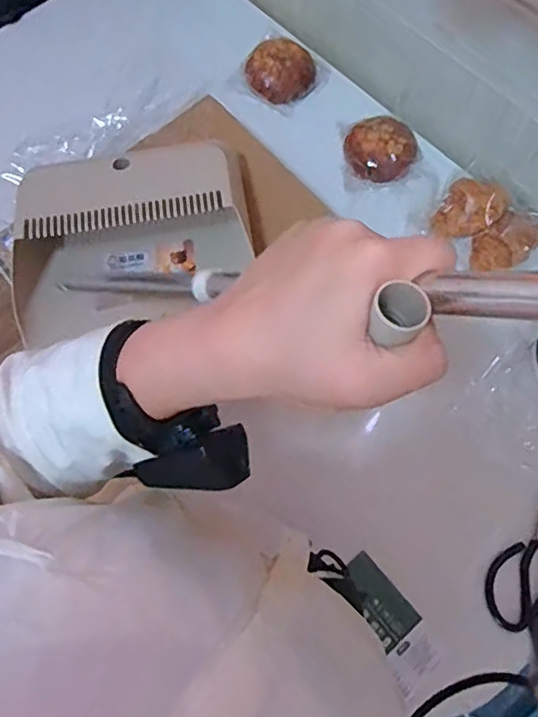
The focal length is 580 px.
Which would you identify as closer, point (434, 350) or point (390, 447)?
point (434, 350)

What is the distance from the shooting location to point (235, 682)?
0.824 ft

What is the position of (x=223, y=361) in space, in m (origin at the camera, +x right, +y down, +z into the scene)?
(-0.021, 0.001, 0.269)

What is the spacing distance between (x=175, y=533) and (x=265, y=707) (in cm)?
10.2

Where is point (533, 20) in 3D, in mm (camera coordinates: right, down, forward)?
(294, -376, 635)

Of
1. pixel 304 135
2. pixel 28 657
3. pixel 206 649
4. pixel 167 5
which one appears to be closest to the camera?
pixel 28 657

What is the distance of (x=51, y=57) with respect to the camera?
40.45 inches

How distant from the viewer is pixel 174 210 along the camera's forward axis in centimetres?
62.5

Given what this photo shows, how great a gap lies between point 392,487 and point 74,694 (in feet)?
1.871

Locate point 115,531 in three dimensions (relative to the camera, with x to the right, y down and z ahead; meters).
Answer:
(-0.075, 0.085, 0.290)

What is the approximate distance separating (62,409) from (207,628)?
0.127 metres

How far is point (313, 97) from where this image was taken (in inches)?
35.02

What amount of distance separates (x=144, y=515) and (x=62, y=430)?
0.218 feet

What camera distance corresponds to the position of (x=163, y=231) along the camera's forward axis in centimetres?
71.0

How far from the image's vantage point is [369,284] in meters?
0.227

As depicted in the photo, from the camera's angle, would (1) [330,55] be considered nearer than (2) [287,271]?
No

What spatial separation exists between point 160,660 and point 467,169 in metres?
0.774

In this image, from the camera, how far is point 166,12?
40.84 inches

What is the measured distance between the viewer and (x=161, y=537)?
30.3 cm

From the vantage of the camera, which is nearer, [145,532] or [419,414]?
[145,532]

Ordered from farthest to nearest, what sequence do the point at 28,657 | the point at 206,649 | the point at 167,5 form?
the point at 167,5 > the point at 206,649 > the point at 28,657

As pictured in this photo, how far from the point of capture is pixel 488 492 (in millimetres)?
705
